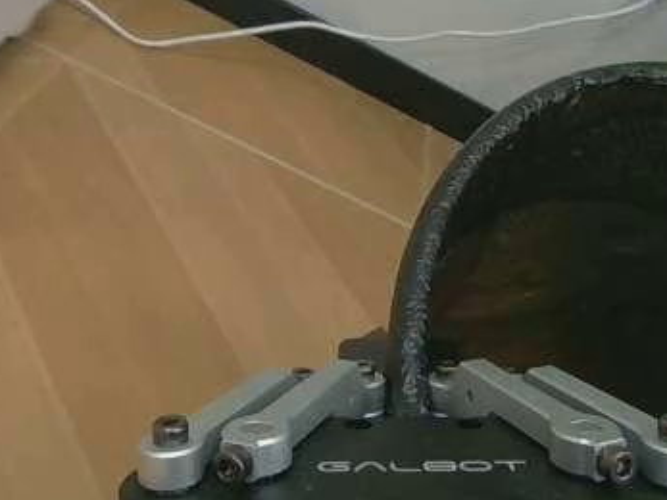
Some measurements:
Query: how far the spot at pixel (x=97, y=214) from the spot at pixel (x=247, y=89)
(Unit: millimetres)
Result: 290 mm
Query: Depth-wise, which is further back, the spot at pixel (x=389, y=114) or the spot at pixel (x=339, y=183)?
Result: The spot at pixel (x=389, y=114)
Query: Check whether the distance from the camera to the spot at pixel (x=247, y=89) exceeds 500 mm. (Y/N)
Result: Y
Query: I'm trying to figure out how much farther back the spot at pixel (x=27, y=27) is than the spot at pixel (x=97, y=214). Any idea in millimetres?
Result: 132 mm
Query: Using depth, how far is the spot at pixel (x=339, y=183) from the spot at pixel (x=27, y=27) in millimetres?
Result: 355 mm
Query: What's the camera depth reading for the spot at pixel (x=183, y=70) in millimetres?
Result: 822 mm
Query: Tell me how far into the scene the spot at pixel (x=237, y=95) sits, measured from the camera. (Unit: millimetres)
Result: 837 mm
